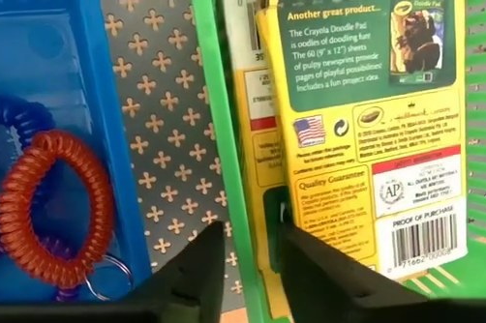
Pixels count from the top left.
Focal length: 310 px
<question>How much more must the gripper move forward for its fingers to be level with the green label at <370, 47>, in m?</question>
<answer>0.007</answer>
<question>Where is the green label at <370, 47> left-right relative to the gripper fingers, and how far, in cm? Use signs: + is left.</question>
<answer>-3.5</answer>
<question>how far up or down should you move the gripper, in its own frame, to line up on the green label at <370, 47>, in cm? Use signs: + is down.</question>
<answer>-6.0</answer>
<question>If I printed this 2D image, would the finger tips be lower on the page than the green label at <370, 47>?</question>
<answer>yes</answer>
